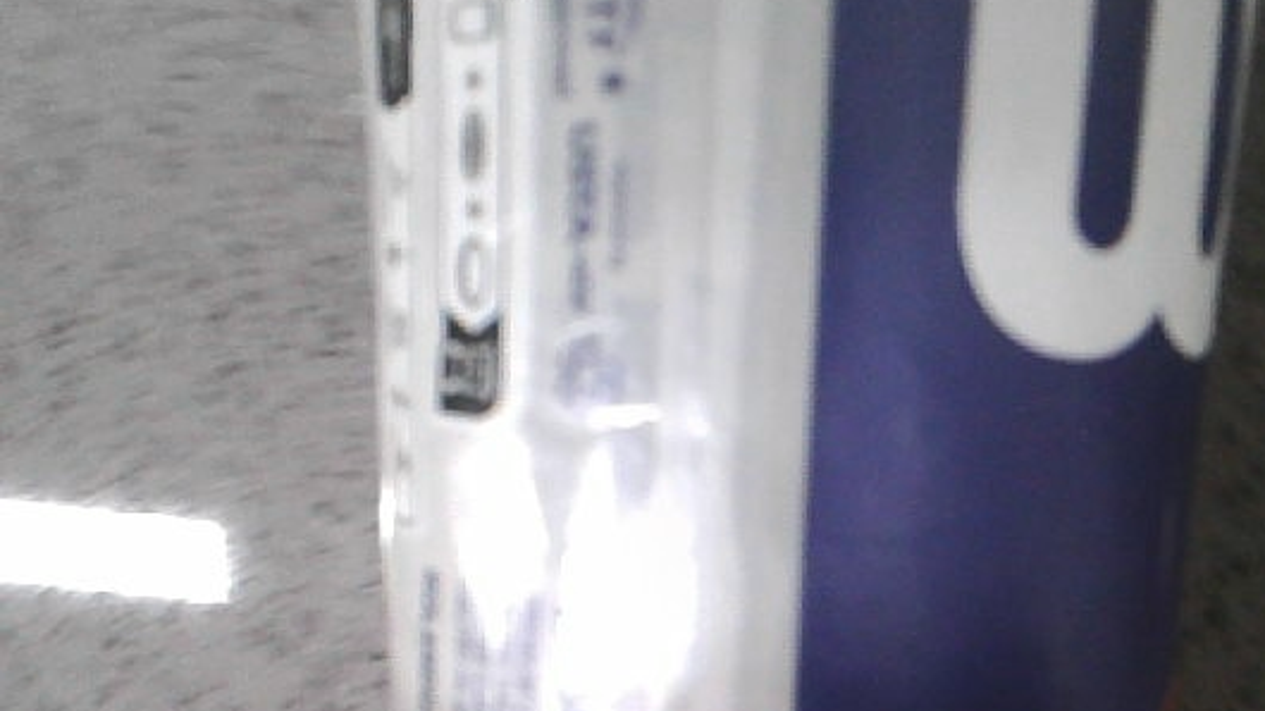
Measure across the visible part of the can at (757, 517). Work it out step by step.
Actual size ≈ 6.2 cm
Edges: (380, 517), (1187, 517)
Size in pixels = 1187 − 380 = 807 px
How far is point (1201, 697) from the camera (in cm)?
15.7
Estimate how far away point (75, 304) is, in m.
0.208
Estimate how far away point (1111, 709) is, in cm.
8.8
